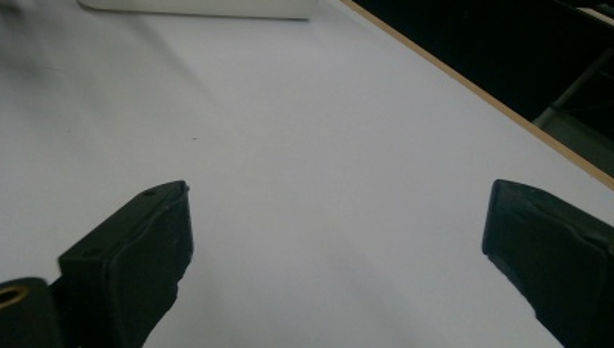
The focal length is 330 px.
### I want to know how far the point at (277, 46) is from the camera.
Approximately 35.1 cm

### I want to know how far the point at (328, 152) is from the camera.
Approximately 25.0 cm

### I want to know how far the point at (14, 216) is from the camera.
Approximately 14.8 cm

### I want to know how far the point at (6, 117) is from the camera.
Approximately 18.5 cm

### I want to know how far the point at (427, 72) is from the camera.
Approximately 43.6 cm

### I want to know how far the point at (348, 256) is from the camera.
Approximately 18.9 cm

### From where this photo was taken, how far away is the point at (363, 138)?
Approximately 27.9 cm

